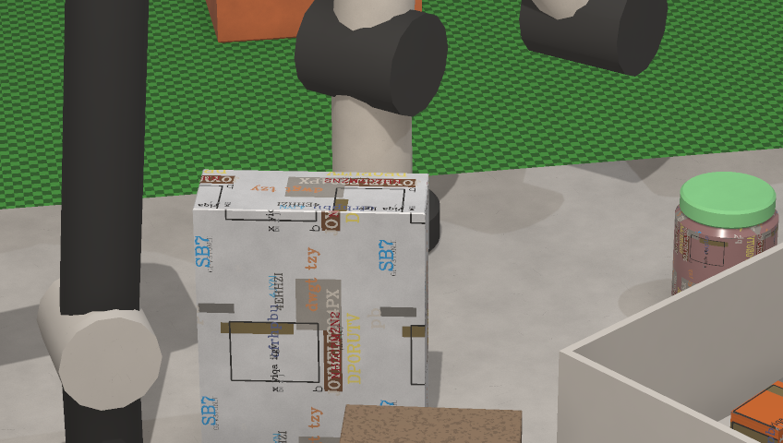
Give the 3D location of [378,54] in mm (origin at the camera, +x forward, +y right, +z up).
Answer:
(2158, -10, 127)

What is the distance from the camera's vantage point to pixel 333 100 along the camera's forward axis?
221.7cm

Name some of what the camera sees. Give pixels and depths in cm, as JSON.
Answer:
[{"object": "box", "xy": [308, 300], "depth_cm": 192.4}]

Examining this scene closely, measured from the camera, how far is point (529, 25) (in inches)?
88.49

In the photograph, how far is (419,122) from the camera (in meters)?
4.40

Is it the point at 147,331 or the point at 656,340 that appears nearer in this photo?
the point at 147,331

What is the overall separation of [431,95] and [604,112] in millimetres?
2241

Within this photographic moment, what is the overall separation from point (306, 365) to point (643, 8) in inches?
18.37

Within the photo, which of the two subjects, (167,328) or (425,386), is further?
(167,328)

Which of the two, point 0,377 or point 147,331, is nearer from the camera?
point 147,331

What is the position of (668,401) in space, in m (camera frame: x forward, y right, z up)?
(1.811, 0.178, -0.115)

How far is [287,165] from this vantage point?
13.989 feet

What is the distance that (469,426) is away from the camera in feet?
6.13

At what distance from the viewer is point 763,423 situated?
1846 millimetres

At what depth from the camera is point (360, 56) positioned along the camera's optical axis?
2.17m

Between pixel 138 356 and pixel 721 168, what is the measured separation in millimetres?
739

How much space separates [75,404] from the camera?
184.7 centimetres

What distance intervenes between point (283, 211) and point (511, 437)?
0.21 metres
